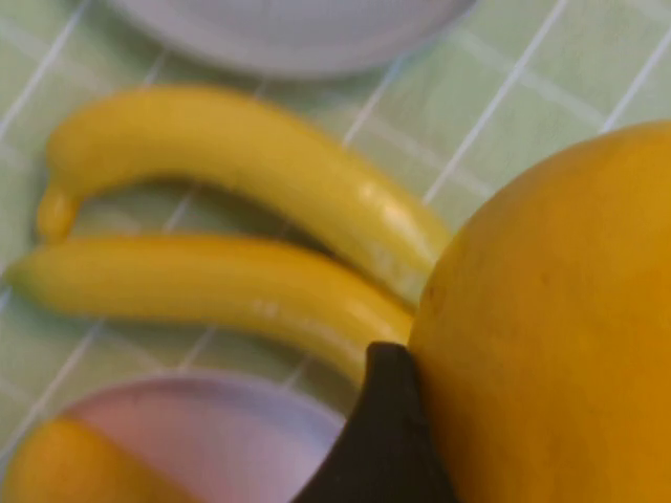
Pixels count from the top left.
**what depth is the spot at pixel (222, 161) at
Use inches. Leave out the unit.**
10

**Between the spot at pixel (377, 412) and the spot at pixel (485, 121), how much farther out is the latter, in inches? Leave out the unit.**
7

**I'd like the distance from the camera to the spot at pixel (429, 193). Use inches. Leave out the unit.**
10

